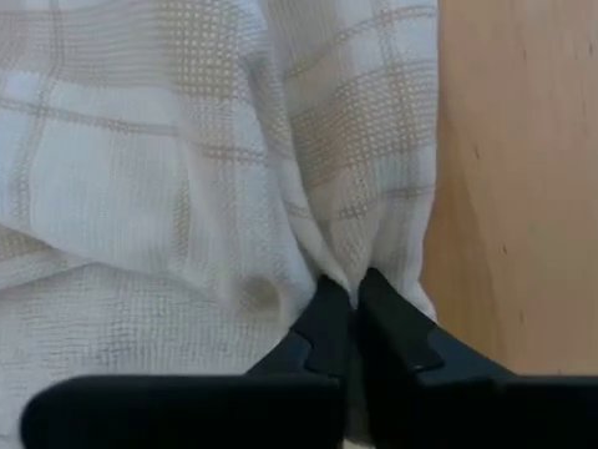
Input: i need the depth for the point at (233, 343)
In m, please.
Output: about 0.117 m
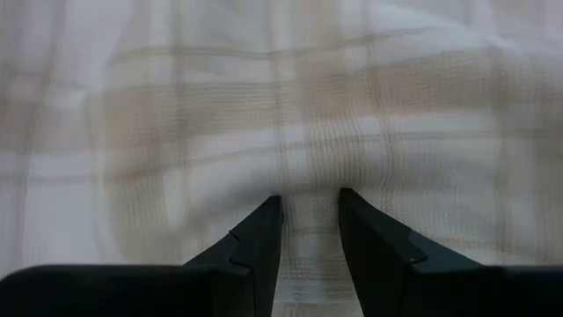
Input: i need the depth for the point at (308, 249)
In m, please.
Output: about 0.109 m
